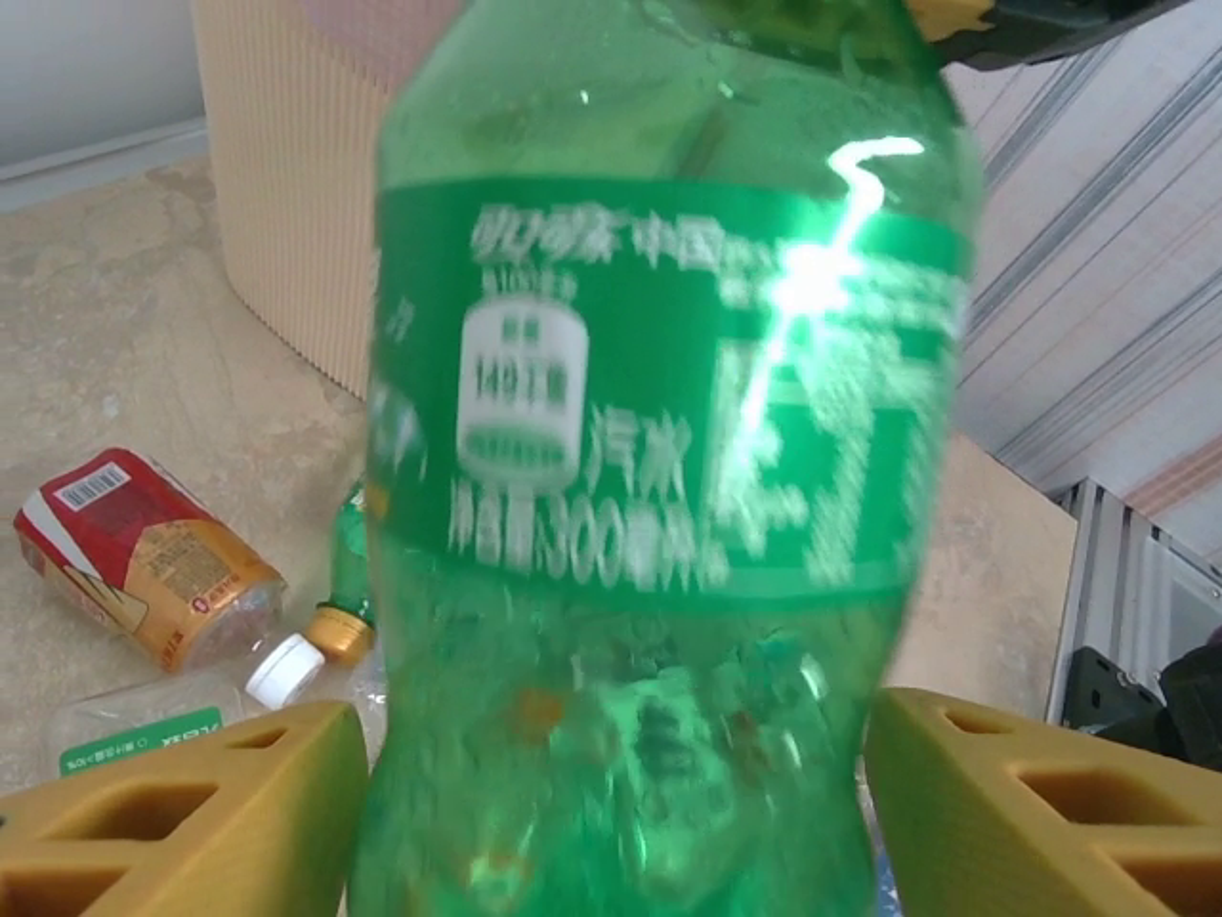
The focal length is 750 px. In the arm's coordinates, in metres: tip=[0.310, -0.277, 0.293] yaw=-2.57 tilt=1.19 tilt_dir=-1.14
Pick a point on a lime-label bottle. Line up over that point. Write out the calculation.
Lime-label bottle: pixel (676, 224)
Going straight down, the gripper lands at: (609, 725)
Error right in the image ≈ -0.015 m (measured parallel to the ground, though from here the point appears right of the landing spot)
Error up in the image ≈ 0.021 m
Image right, in the arm's axes = (cos(yaw), sin(yaw)) = (cos(-2.57), sin(-2.57)) = (-0.841, -0.541)
Image up, in the arm's axes = (-sin(yaw), cos(yaw)) = (0.541, -0.841)
Move = error right · image right + error up · image up = -0.015 · (-0.841, -0.541) + 0.021 · (0.541, -0.841) = (0.024, -0.010) m
Goal = tip + move = (0.310, -0.277) + (0.024, -0.010) = (0.334, -0.287) m
Length of the move = √(0.024² + (-0.010)²) = 0.026 m
Lined up before the move (within 0.02 m)? 0.026 ≥ 0.02, so no
